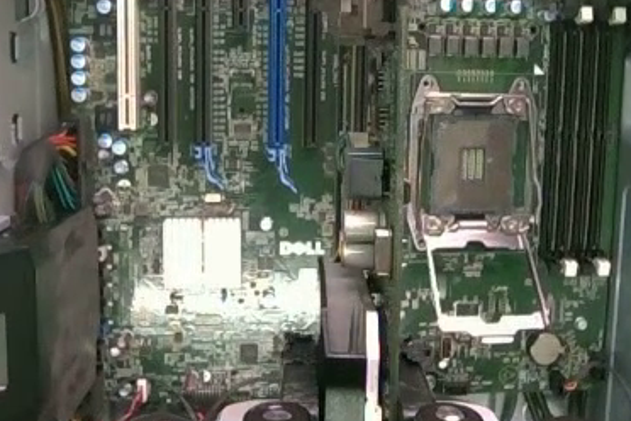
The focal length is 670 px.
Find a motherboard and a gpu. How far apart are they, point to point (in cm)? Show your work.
Motherboard: pixel (228, 252), depth ≈ 38.4 cm
Gpu: pixel (353, 392), depth ≈ 12.4 cm
Offset across the image ≈ 6.0 cm
Depth offset = 38.4 − 12.4 = 26.0 cm
Distance = √(offset across the image² + depth offset²) = √(6.0² + 26.0²) = 26.7 cm
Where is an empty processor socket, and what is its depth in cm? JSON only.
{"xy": [465, 157], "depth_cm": 39.3}
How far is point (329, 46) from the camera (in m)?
0.381
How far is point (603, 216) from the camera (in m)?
0.405
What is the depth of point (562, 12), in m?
0.387
